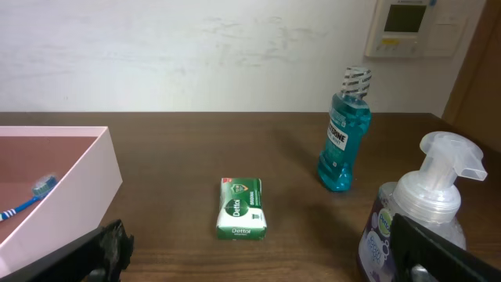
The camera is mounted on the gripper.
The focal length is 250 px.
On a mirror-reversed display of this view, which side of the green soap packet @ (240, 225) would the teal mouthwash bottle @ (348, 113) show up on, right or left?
left
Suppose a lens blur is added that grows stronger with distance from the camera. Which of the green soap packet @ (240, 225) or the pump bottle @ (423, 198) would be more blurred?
the green soap packet
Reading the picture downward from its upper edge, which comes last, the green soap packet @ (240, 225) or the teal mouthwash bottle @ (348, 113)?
the green soap packet
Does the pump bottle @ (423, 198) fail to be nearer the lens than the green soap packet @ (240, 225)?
no
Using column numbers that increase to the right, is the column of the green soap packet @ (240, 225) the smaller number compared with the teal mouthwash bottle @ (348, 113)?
yes
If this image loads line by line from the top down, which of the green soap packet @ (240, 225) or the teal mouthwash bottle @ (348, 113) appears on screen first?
the teal mouthwash bottle
